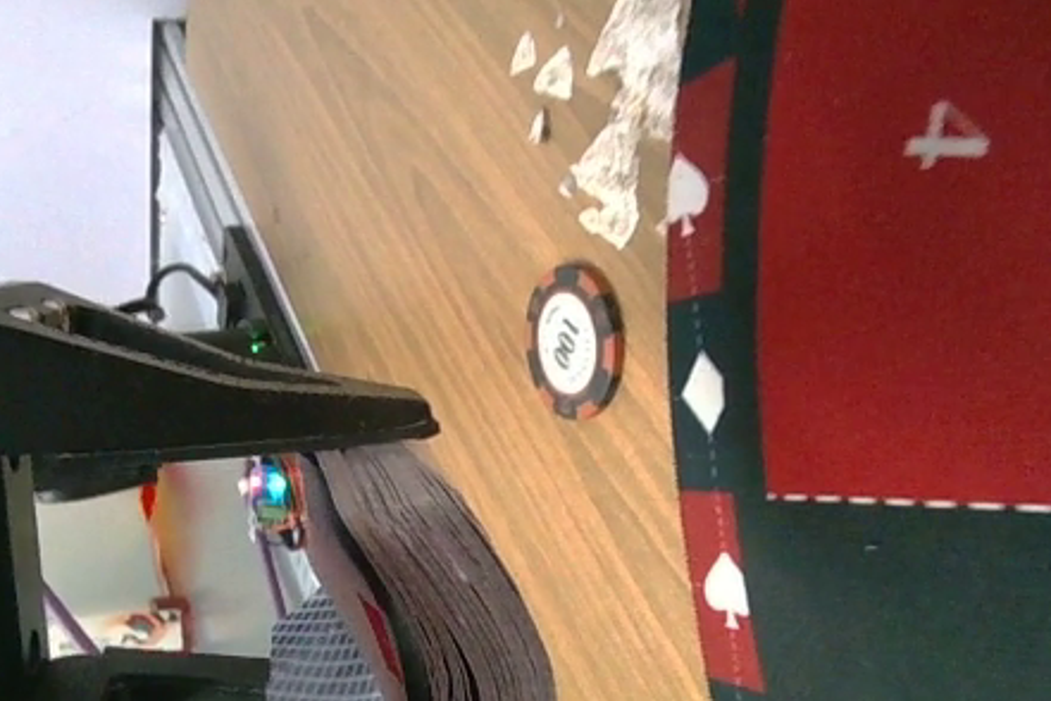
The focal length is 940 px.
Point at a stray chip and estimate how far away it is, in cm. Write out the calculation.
Pixel: (577, 346)
Edges: (575, 263), (575, 418)
Span in the image = 418 − 263 = 155 px
Physical span ≈ 3.9 cm
Depth = focal length × physical span ÷ span in the image = 940 × 3.9 ÷ 155 = 23.7 cm
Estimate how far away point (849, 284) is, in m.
0.160
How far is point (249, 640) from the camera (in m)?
0.645
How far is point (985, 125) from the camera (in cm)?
13.5
